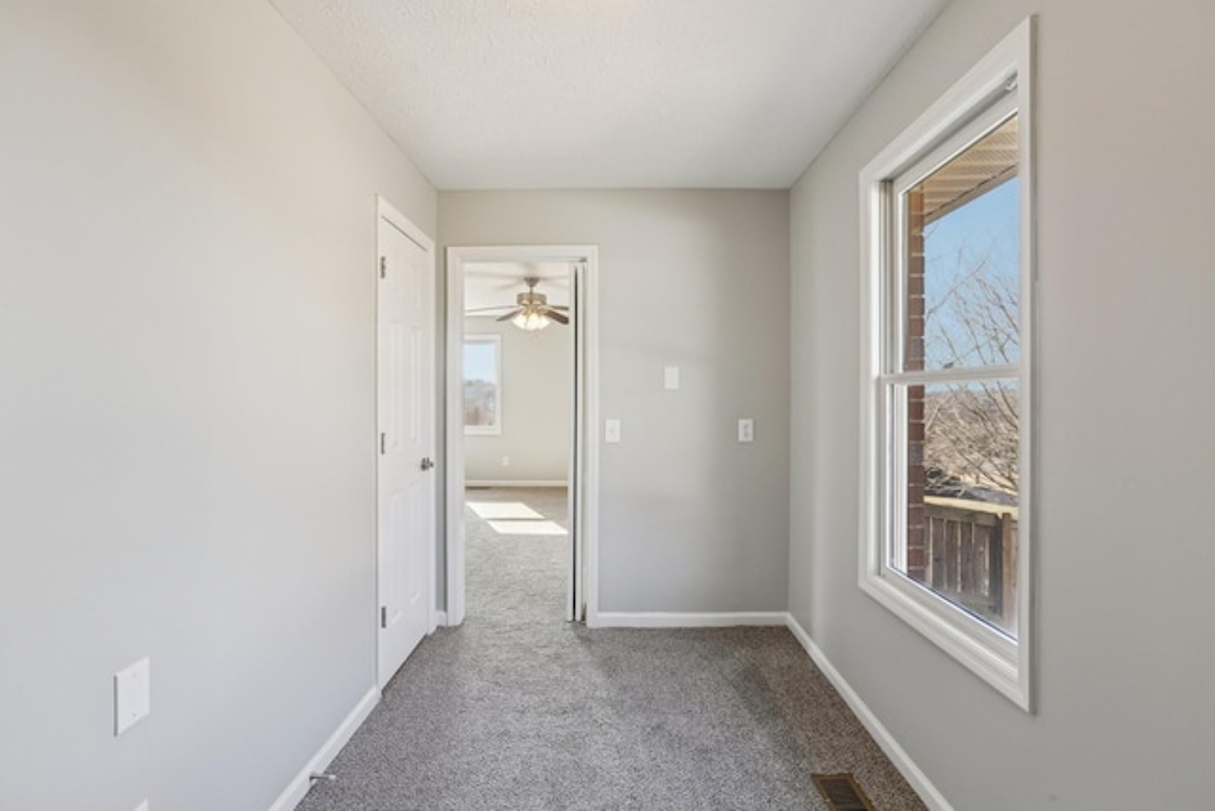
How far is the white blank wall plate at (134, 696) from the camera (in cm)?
118.2
